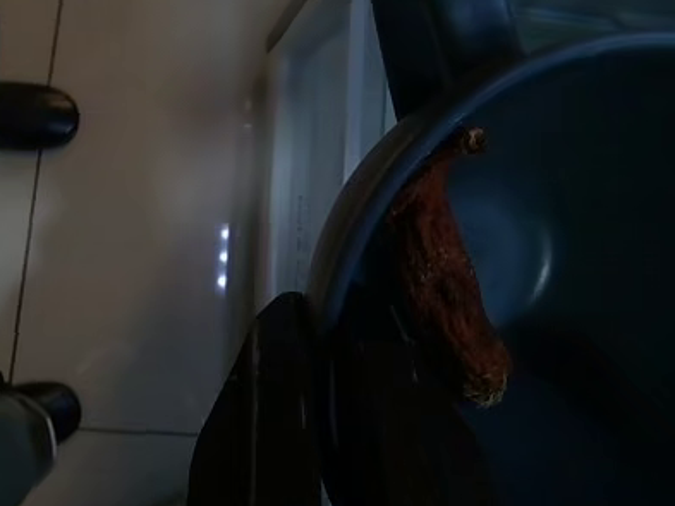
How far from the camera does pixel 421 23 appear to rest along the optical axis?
11.1 cm

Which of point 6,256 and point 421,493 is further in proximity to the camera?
point 6,256

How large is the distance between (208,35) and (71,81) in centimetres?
15.4

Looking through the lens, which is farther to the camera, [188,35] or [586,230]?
[188,35]

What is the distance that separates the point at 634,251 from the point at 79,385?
2.067ft

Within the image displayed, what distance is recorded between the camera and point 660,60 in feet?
0.341

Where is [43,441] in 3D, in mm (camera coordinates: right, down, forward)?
(-197, 127, 459)

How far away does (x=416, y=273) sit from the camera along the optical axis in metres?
0.114

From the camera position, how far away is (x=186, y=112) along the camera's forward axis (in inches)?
28.26

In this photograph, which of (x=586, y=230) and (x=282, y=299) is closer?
(x=282, y=299)

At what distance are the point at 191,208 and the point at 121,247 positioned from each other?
0.272ft

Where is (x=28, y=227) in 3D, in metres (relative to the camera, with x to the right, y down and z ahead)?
(-0.311, -0.025, 0.671)

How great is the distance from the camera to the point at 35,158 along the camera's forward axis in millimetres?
675

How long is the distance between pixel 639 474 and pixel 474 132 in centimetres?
7.7

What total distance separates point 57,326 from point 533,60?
2.175 ft

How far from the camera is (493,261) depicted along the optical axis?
0.521ft

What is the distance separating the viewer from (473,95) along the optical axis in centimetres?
9.7

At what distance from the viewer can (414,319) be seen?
116 millimetres

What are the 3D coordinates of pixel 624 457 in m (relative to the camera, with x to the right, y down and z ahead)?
(0.056, 0.040, 0.149)

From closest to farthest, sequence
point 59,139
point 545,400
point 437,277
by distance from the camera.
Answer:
point 437,277
point 545,400
point 59,139

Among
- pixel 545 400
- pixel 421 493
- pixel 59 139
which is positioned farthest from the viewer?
pixel 59 139

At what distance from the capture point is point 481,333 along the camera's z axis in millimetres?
120

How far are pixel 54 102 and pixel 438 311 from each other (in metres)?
0.630
